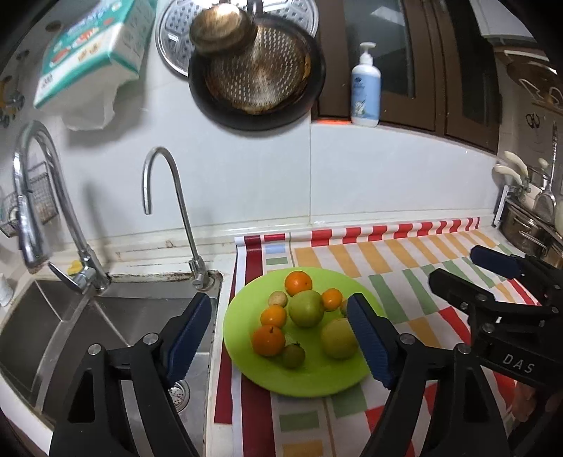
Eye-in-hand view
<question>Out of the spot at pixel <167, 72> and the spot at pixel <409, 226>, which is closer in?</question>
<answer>the spot at pixel <167, 72></answer>
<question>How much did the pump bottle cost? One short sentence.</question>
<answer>I can't tell its price from the photo.</answer>
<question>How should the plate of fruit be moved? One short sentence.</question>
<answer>Keep it level and support it well so the fruit doesn't roll off.</answer>
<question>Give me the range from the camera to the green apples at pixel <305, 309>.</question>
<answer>257 millimetres</answer>
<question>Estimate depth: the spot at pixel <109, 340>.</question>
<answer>265 millimetres</answer>
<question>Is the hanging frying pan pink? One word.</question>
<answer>No</answer>
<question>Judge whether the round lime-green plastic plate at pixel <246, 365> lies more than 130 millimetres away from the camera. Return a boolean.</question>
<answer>true</answer>
